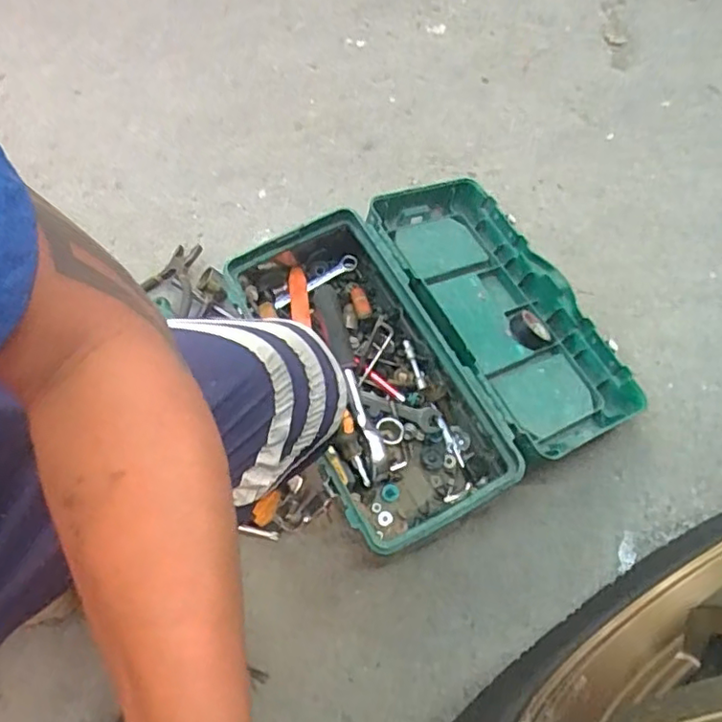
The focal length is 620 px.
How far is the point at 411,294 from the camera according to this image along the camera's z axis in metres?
0.67

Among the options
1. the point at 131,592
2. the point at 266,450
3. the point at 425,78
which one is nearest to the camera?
the point at 131,592

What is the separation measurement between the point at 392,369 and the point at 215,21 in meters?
0.72

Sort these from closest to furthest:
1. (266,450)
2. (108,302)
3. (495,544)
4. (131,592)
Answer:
(131,592)
(108,302)
(266,450)
(495,544)

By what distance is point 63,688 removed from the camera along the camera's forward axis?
63.5 centimetres

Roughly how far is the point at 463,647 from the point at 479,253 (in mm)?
454

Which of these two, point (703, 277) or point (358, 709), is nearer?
point (358, 709)

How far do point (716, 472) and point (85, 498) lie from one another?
2.178 feet

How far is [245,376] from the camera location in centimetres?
48.8

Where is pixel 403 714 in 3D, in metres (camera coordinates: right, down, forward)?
(0.042, 0.349, 0.608)

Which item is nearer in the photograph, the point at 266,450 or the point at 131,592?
the point at 131,592

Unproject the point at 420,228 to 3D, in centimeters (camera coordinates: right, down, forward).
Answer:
(7.6, -16.8, 78.3)

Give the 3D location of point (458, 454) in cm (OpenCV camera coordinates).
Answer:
(11.0, 10.6, 69.7)

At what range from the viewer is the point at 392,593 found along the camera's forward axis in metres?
0.65

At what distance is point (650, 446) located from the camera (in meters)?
0.69

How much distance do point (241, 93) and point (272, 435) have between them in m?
0.66

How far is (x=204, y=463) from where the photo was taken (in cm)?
26.3

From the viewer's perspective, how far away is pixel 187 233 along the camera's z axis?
0.85 m

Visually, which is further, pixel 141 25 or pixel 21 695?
pixel 141 25

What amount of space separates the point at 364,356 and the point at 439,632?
306 millimetres

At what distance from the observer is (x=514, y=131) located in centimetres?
87.4

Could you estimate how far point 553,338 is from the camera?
72.4cm

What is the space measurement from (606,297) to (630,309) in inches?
1.28
